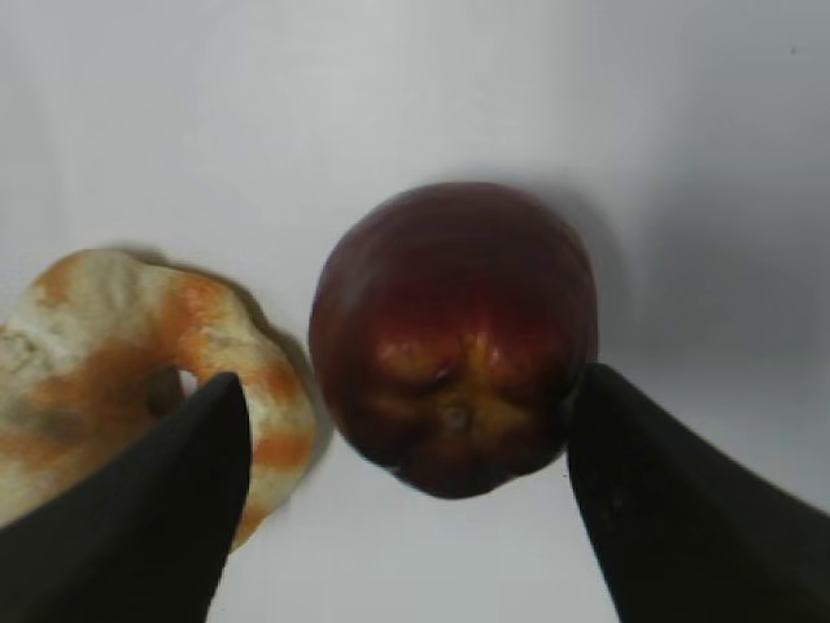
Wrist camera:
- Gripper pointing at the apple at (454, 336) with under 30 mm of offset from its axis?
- yes
